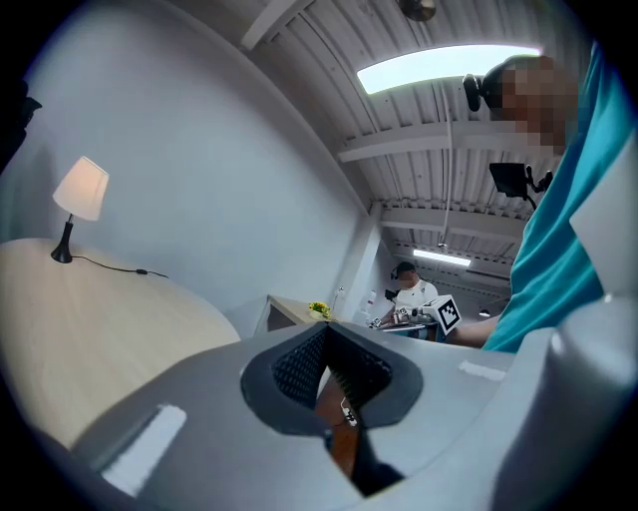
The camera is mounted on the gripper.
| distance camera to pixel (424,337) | 26.1 centimetres |
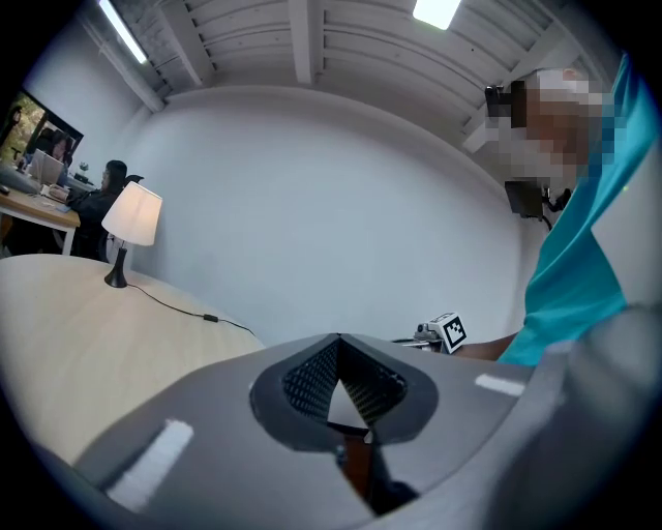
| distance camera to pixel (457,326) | 27.8 centimetres |
